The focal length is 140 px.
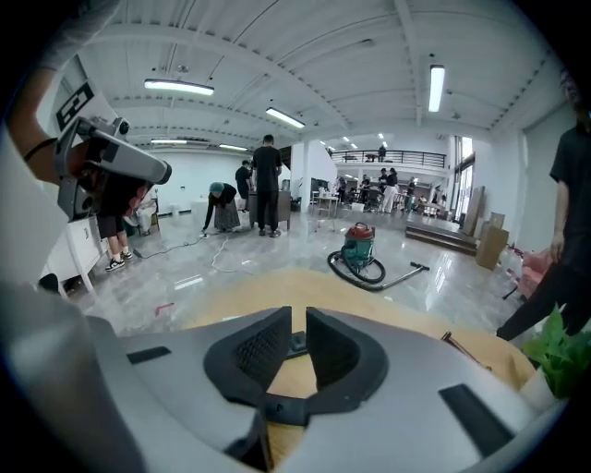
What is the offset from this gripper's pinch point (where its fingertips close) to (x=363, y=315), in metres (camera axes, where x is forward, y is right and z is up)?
(0.215, 0.180, -0.150)

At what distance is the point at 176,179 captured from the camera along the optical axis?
405.7cm

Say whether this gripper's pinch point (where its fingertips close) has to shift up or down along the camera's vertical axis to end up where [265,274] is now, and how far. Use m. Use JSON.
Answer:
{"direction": "down", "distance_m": 0.080}

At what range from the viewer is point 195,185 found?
4.593m

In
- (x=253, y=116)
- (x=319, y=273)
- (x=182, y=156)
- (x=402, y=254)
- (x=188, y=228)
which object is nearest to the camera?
(x=319, y=273)

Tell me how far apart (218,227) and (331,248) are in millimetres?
2129

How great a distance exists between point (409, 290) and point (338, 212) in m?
3.508

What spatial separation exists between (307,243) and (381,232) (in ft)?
6.483

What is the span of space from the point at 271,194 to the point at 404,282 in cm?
211.4

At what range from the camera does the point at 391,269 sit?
1.404 metres

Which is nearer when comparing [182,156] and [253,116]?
[253,116]

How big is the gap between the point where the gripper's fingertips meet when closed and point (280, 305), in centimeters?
28.5

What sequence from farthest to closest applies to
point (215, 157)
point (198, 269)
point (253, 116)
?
point (215, 157) → point (253, 116) → point (198, 269)

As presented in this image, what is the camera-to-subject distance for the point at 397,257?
170.1 centimetres

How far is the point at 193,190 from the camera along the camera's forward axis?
4.607m

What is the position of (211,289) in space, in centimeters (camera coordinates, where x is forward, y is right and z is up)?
(100.8, -70.5, -42.2)

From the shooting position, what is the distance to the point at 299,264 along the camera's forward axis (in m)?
1.493

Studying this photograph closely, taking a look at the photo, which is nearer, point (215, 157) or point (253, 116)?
point (253, 116)

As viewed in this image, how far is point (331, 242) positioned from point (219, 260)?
63.40 inches

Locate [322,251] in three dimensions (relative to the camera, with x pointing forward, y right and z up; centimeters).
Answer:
(183.7, 33.4, -17.9)

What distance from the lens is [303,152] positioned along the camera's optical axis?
4.820m

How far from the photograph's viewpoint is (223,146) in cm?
432.5

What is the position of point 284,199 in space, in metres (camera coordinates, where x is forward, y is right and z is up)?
(2.520, -0.235, 0.725)

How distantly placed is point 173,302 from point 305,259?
1340 millimetres

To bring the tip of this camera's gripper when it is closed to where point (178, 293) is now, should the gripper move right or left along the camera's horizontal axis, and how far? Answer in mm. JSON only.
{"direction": "left", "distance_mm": 966}

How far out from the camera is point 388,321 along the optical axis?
0.294m
